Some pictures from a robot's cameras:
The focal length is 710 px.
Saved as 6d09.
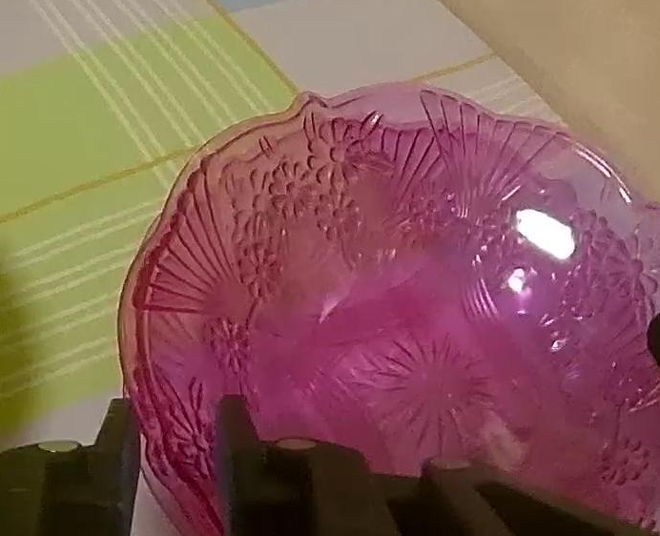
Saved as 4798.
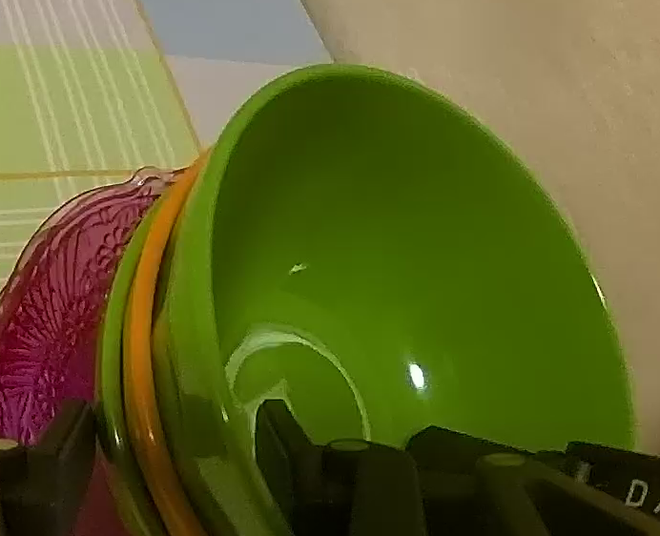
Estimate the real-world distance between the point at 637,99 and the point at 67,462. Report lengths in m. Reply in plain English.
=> About 0.292 metres, straight-line.
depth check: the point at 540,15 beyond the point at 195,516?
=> Yes
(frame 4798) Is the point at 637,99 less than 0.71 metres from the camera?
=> Yes
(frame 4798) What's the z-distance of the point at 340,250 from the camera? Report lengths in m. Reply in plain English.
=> Its depth is about 0.220 metres.
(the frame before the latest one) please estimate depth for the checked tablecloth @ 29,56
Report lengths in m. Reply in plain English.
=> 0.283 metres, roughly.
